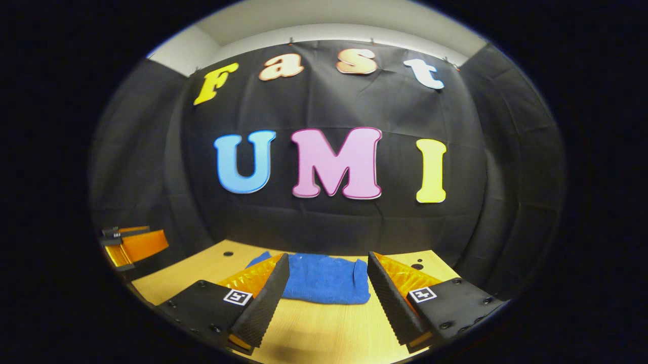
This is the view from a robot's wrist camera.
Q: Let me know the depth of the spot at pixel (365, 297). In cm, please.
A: Close to 36 cm.
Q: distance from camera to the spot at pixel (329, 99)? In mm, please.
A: Looks like 589 mm.
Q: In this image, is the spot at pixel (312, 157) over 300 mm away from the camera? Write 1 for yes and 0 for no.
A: 1
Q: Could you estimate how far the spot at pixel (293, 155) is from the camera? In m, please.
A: 0.63 m or so.
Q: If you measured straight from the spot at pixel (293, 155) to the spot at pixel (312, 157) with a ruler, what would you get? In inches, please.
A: I'd say 3 in.
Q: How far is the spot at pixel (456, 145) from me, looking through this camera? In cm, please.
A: Roughly 56 cm from the viewpoint.
